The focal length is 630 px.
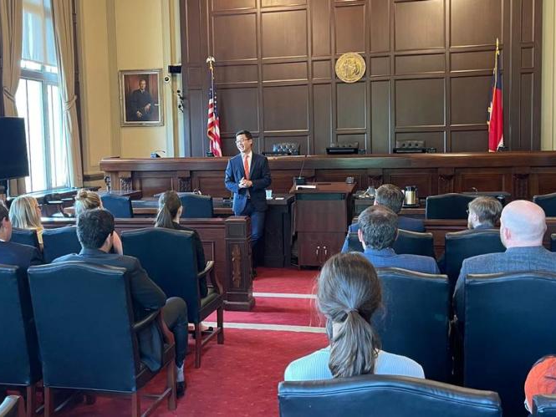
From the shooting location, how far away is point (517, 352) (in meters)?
2.46

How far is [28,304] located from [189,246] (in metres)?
1.12

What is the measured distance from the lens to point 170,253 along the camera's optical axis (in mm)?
3894

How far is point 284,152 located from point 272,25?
2490 millimetres

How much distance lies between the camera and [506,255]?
281 cm

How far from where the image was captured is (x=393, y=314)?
266cm

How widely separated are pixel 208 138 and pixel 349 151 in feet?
9.51

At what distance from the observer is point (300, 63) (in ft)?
36.3

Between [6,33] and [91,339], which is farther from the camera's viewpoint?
[6,33]

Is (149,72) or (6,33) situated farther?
(149,72)

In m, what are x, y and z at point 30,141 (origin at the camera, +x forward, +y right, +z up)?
(9.03, -3.62, 0.98)

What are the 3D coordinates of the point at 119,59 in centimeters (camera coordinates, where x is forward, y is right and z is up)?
(1138, -290, 273)

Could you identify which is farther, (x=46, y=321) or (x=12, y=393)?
(x=12, y=393)

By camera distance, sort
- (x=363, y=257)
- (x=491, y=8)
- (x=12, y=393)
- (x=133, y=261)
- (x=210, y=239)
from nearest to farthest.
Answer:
(x=363, y=257) < (x=133, y=261) < (x=12, y=393) < (x=210, y=239) < (x=491, y=8)

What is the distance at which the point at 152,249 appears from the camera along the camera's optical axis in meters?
3.91

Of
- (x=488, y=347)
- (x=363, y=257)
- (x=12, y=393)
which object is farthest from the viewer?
(x=12, y=393)

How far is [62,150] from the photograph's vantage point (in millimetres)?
9799

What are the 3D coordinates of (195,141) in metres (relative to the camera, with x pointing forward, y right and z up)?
(11.43, -1.52, 1.23)

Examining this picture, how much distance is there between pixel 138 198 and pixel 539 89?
22.0 ft

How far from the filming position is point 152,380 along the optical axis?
3.78 m

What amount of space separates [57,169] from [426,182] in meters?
5.63

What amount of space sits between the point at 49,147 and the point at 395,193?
6907 mm

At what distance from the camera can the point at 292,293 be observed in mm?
5906
